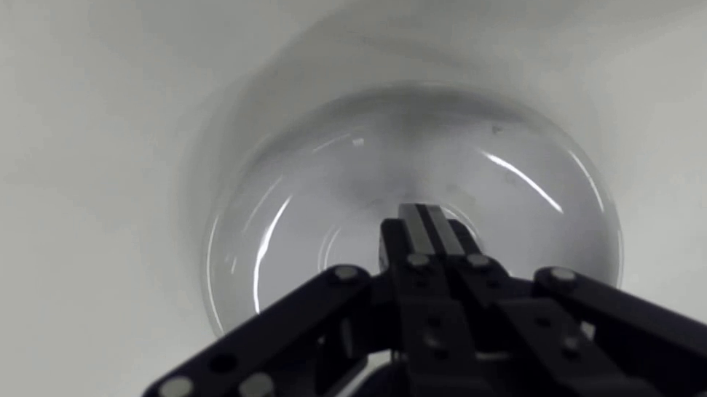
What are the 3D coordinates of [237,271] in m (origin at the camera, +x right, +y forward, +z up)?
(-0.046, 0.197, -0.029)

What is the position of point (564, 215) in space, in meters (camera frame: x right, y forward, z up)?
(0.077, 0.190, -0.006)

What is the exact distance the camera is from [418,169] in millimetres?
182

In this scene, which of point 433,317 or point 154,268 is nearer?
point 433,317

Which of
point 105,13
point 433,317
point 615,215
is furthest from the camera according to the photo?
point 615,215

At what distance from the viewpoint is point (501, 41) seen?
0.167 metres

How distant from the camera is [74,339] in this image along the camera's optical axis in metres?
0.209

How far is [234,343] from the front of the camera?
0.315 ft

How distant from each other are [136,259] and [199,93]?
0.073m

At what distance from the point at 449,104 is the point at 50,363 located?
201 mm

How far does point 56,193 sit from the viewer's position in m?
0.184

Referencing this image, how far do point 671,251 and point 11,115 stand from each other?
25.0 centimetres

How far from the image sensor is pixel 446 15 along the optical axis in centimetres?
16.3

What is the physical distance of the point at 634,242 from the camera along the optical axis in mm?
195

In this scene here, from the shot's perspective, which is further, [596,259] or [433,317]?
[596,259]

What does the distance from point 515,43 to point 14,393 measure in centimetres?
25.5

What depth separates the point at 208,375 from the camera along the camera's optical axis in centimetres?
8.7

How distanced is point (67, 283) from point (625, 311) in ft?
0.643

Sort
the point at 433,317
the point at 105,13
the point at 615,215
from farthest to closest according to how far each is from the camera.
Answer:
the point at 615,215
the point at 105,13
the point at 433,317

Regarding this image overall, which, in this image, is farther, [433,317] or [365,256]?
[365,256]

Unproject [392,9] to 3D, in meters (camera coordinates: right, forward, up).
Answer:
(0.013, 0.162, 0.062)

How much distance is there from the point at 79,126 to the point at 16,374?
12.3cm

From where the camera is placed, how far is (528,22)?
0.165 metres
